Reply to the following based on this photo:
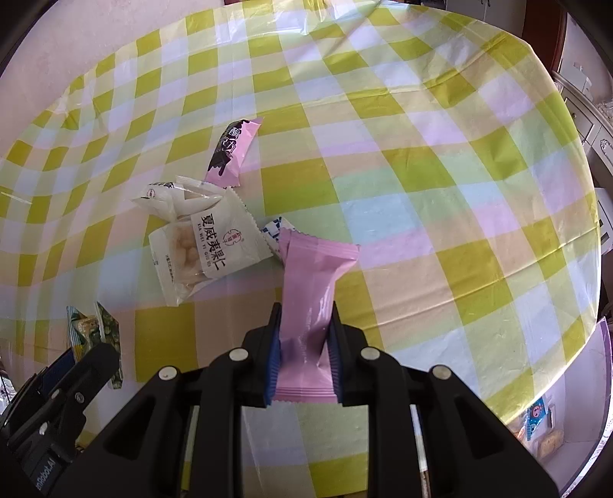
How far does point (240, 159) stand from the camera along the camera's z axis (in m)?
0.201

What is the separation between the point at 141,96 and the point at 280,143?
33.4 cm

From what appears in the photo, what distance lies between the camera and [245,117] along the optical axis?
0.813ft

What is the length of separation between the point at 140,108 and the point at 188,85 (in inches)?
3.96

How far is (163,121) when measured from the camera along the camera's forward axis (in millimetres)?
270

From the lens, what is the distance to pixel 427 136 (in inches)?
8.06

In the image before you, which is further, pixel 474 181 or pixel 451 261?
pixel 474 181

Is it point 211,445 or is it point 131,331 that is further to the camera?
point 131,331

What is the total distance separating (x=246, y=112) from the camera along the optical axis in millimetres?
253

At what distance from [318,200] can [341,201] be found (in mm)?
17

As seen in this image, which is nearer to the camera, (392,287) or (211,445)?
(211,445)

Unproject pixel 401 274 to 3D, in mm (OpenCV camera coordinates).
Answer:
(62, 14, 144)

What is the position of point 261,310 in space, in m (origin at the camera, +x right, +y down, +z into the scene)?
(-0.027, 0.036, 0.140)

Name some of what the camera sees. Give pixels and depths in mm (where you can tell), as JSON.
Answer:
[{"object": "clear white nut packet", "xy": [207, 249]}, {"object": "plain pink packet", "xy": [310, 299], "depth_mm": 99}]

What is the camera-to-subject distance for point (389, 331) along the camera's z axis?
128 millimetres

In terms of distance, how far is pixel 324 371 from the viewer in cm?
10.3

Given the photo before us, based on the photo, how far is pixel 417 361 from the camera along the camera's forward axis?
0.387ft

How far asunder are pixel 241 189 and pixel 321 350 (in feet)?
0.474
